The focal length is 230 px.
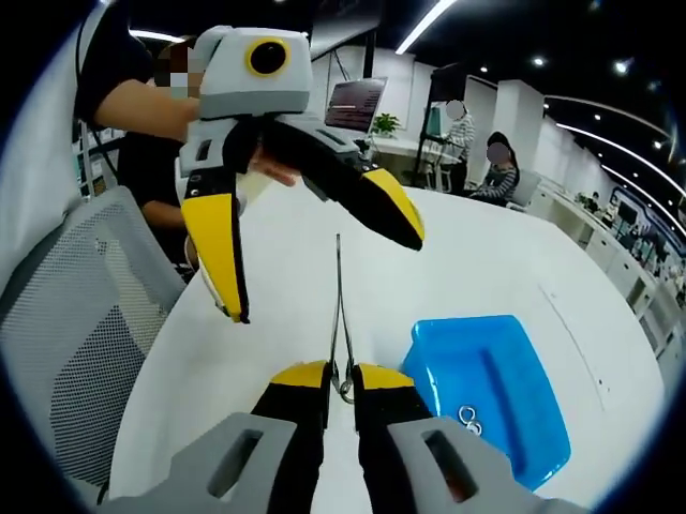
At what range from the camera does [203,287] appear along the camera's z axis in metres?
0.245

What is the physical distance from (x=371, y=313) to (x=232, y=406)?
172 mm

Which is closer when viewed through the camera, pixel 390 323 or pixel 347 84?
pixel 390 323

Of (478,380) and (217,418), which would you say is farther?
(478,380)

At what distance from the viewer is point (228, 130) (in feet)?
0.341

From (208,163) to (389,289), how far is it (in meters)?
0.242

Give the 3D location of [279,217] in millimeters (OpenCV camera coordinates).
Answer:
(-125, -83, 414)

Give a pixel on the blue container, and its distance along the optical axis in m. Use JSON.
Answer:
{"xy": [498, 386], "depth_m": 0.163}

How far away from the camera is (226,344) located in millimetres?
189

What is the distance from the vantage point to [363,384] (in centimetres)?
8.4

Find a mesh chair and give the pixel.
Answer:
[86,322]

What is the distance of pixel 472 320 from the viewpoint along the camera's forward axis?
17.6 centimetres

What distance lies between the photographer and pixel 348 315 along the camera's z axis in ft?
0.789

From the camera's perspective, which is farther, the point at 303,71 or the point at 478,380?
the point at 478,380

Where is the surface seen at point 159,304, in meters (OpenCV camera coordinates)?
(-0.236, 0.055, 0.212)

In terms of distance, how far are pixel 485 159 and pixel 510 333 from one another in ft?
15.240

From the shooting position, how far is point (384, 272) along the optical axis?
0.307 metres

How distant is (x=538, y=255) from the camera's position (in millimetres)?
412

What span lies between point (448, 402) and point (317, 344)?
13.6 cm
